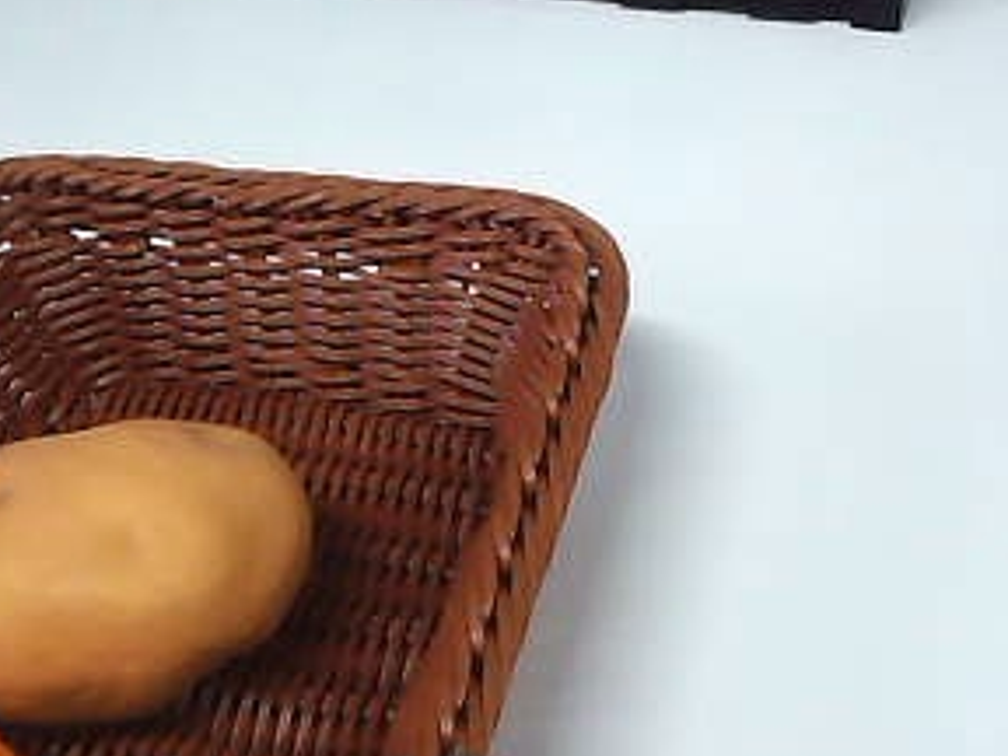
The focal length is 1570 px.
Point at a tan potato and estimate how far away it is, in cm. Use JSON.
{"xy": [99, 565], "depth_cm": 32.8}
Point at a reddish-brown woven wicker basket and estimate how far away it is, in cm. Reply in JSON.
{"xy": [418, 337], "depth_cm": 41.2}
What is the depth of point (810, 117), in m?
0.51
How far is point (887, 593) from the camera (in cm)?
38.6
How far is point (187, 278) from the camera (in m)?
0.43
